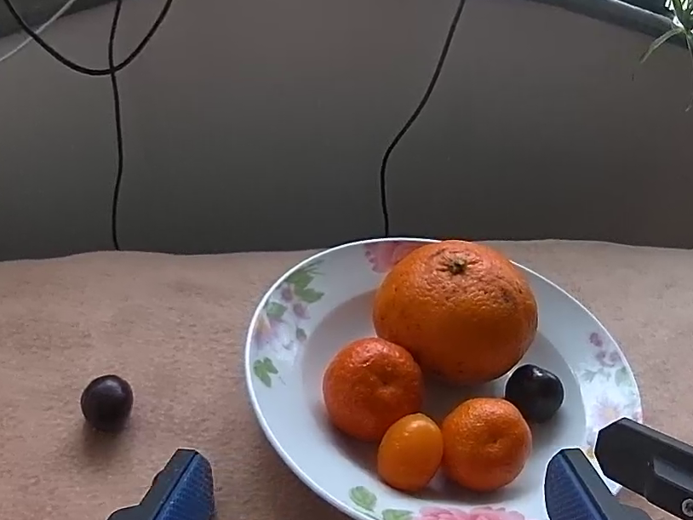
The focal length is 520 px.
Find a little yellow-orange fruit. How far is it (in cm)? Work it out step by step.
Position in the image: (409, 451)
Edges: (390, 486), (432, 419)
Size in pixels = √((432 - 390)² + (486 - 419)²) = 79 px
True size ≈ 2.9 cm
Distance from the camera = focal length · true size / size in pixels = 520 · 2.9 / 79 = 19.1 cm
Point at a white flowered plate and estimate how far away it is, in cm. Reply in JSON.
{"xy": [294, 422], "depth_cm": 19.4}
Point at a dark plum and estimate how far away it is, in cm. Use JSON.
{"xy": [533, 393], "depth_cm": 22.7}
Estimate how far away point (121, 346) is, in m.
0.233
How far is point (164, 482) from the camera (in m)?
0.097
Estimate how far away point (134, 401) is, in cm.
21.3
